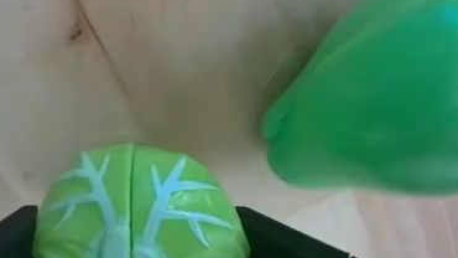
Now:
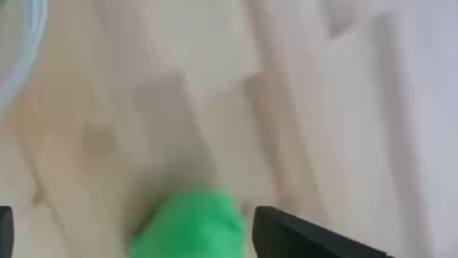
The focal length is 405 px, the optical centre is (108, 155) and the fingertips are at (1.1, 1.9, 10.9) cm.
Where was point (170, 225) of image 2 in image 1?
[367, 38]
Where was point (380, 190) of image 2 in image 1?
out of view
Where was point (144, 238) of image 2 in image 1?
[294, 89]
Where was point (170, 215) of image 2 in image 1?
[359, 27]
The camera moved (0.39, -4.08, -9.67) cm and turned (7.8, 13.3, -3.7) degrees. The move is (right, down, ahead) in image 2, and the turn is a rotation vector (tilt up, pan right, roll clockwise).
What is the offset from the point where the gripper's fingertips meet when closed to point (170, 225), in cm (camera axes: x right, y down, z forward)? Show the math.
Same point in image 1: (367, 38)
Lens distortion: small
With the camera's turn undone = (367, 38) rotated by (-7.8, -13.3, 3.7) degrees = (250, 117)
Disparity in y = 117 - 225 = -108 px
Pixels from centre = 117 - 155 = -38 px
Depth = (focal length · move down - pixels from centre · move ahead) / disparity = (405 · (-4.08) - (-38) · (-9.67)) / (-108) = (-1652.4 - 367.46) / (-108) = -2019.86 / (-108) = 18.7 cm
Right of the camera = (x - centre x) · depth / focal length = (170 - 108) · 18.7 / 405 = 2.9 cm
Down from the camera = (y - centre y) · depth / focal length = (225 - 155) · 18.7 / 405 = 3.2 cm
From the fingertips = (right, down, depth) - fingertips = (2.9, 3.2, 18.7) - (1.1, 1.9, 10.9) = (1.8, 1.3, 7.8) cm
Would closing now pinch that exact spot? no
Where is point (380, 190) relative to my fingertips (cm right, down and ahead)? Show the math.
Same point in image 1: out of view, so can't triangulate
Depth by eye ≈ 25.6 cm
Right of the camera ≈ 17.5 cm
Down from the camera ≈ 2.3 cm
From the fingertips = (right, down, depth) - fingertips = (17.5, 2.3, 25.6) - (1.1, 1.9, 10.9) = (16.4, 0.4, 14.7) cm
Would closing now pinch that exact spot? no
